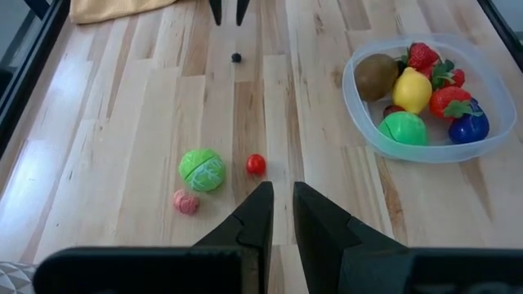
### Hey, can you tell me whether the gripper is to the left of the red berry? Yes or no?
No

### The green cabbage ball to the left of the fingertips? Yes or no?
Yes

### Does moving the gripper forward 7 cm result in the fingertips passing the green cabbage ball? Yes or no?
No

